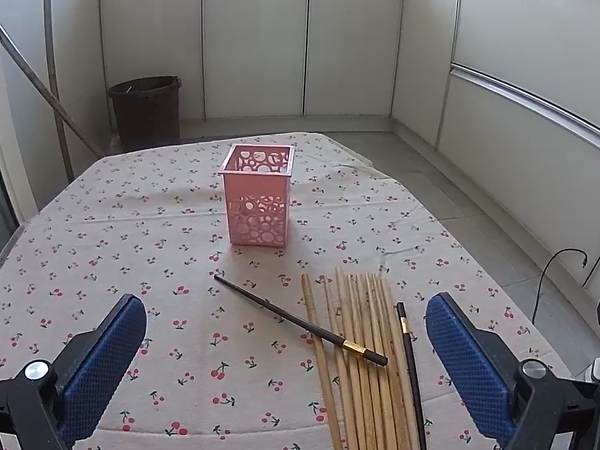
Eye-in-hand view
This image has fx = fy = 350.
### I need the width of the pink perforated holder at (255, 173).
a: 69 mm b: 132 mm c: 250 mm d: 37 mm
a

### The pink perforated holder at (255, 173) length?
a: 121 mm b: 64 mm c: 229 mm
a

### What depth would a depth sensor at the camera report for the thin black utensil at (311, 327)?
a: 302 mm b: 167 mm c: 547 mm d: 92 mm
a

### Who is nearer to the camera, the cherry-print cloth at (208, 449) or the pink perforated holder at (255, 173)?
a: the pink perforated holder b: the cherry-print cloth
b

